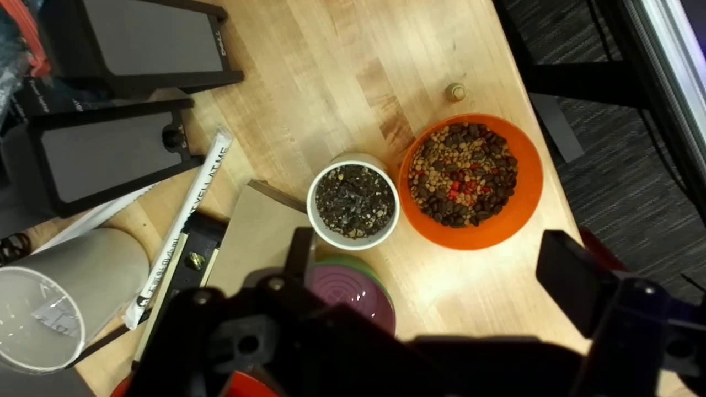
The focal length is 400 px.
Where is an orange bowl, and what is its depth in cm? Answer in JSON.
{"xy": [471, 237], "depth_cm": 38.3}
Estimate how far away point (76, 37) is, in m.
0.217
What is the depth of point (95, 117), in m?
0.280
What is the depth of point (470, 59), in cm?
35.8
